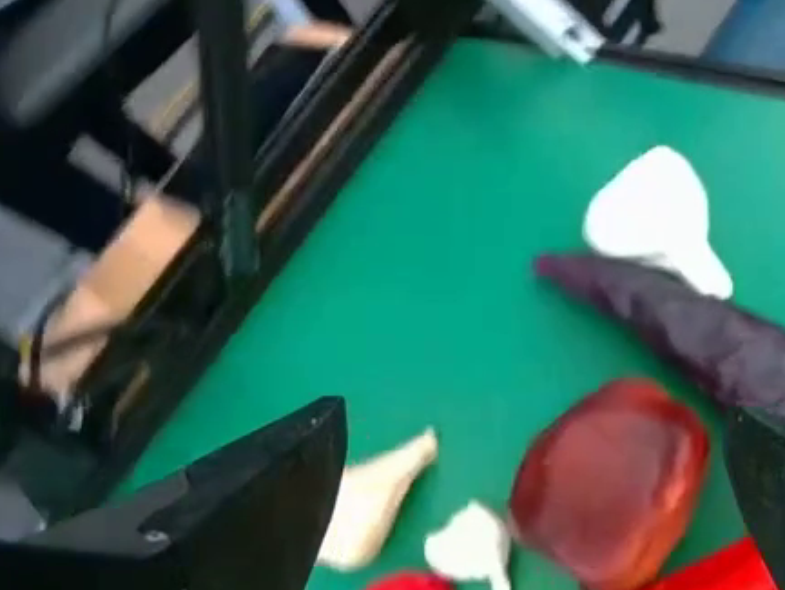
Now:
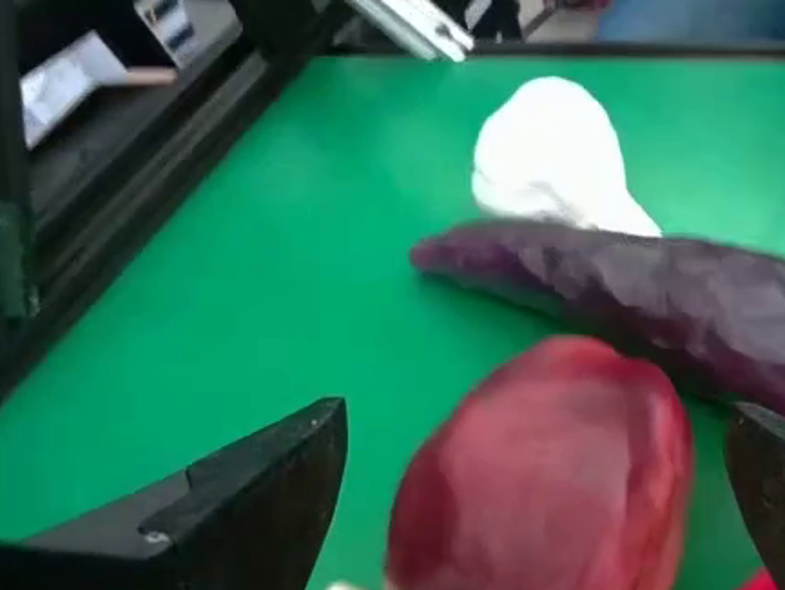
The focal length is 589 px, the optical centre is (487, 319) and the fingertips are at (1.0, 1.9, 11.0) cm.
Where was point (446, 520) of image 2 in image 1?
[546, 497]
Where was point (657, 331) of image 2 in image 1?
[698, 376]
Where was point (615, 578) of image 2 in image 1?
[637, 542]
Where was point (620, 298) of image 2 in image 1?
[677, 347]
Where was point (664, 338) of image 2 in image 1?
[702, 383]
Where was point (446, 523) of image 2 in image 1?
[546, 499]
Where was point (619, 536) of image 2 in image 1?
[643, 520]
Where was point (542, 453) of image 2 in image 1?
[605, 461]
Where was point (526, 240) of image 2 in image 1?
[618, 286]
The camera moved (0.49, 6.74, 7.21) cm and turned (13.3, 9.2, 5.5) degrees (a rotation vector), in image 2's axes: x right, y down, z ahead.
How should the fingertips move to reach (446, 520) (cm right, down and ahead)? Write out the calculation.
In image 1: (546, 497)
Lens distortion: small
Corrected for the turn = (546, 497) rotated by (-13.3, -9.2, -5.5) degrees = (478, 656)
Parallax in y = 656 - 520 = 136 px
Pixels from centre = 656 - 319 = 337 px
Depth = (focal length * move down - pixels from centre * move ahead) / parallax = (589 * 6.74 - 337 * 7.21) / 136 = (3969.86 - 2429.77) / 136 = 1540.09 / 136 = 11.3 cm
Right of the camera = (x - centre x) * depth / focal length = (446 - 487) * 11.3 / 589 = -0.8 cm
Down from the camera = (y - centre y) * depth / focal length = (520 - 319) * 11.3 / 589 = 3.9 cm
From the fingertips = (right, down, depth) - fingertips = (-0.8, 3.9, 11.3) - (1.0, 1.9, 11.0) = (-1.8, 2.0, 0.3) cm
Would the fingertips close on that exact spot? no
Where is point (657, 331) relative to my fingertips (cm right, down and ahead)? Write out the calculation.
In image 1: (698, 376)
Lens distortion: small
Corrected for the turn = (698, 376) rotated by (-13.3, -9.2, -5.5) degrees = (614, 497)
Parallax in y = 497 - 331 = 166 px
Pixels from centre = 497 - 319 = 178 px
Depth = (focal length * move down - pixels from centre * move ahead) / parallax = (589 * 6.74 - 178 * 7.21) / 166 = (3969.86 - 1283.38) / 166 = 2686.48 / 166 = 16.2 cm
Right of the camera = (x - centre x) * depth / focal length = (657 - 487) * 16.2 / 589 = 4.7 cm
Down from the camera = (y - centre y) * depth / focal length = (331 - 319) * 16.2 / 589 = 0.3 cm
From the fingertips = (right, down, depth) - fingertips = (4.7, 0.3, 16.2) - (1.0, 1.9, 11.0) = (3.7, -1.6, 5.2) cm
Would the fingertips close on that exact spot? no
